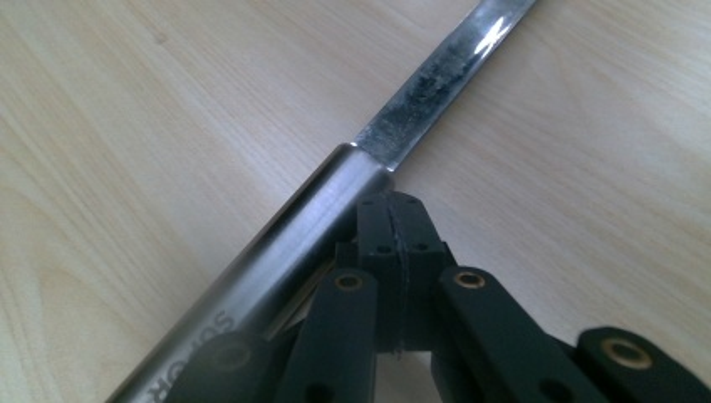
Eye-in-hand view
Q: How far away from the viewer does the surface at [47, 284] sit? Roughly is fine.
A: Around 0.11 metres.
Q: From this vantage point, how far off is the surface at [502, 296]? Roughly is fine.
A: Around 0.06 metres.
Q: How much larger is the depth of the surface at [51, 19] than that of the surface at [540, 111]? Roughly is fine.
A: Around 0.03 metres.
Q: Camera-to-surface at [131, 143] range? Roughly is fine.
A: Around 0.13 metres.
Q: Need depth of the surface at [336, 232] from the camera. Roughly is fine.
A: Around 0.09 metres.
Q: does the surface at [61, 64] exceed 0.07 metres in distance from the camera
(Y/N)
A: Y.
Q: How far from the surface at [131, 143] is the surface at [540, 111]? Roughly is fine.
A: Around 0.15 metres.
